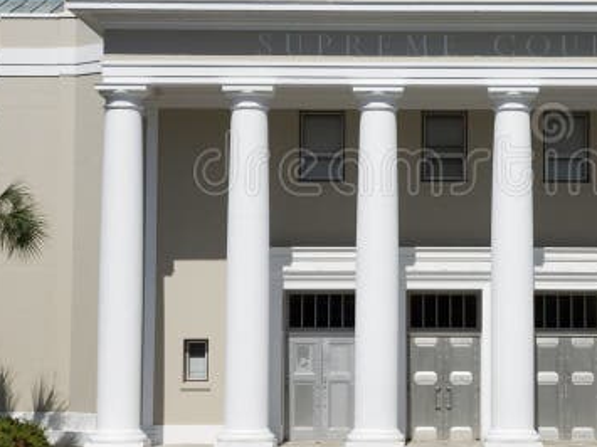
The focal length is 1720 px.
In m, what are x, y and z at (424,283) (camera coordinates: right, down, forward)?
(2.50, 1.19, 34.18)

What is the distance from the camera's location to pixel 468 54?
102 ft

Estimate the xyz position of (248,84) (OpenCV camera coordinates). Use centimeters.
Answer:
(-92, -253, 3144)

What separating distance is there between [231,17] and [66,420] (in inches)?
387

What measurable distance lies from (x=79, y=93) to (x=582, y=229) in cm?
1103

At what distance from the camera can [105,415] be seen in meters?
31.4

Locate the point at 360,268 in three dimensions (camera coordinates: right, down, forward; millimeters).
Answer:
(1132, 812, 31382)

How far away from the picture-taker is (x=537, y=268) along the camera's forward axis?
3401cm

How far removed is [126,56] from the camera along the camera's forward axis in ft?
104

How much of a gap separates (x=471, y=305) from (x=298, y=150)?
15.3ft

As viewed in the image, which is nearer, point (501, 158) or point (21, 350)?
point (501, 158)

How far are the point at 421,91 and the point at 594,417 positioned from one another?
762 cm

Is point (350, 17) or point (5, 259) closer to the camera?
point (350, 17)

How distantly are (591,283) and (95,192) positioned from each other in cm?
1056

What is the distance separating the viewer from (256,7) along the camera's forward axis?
31009 millimetres

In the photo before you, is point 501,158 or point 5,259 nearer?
point 501,158

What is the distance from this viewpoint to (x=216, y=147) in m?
34.6

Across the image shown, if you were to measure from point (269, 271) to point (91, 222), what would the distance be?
477 centimetres

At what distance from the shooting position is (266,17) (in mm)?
31267

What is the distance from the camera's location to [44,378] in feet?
120

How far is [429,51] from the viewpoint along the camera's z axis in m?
31.3
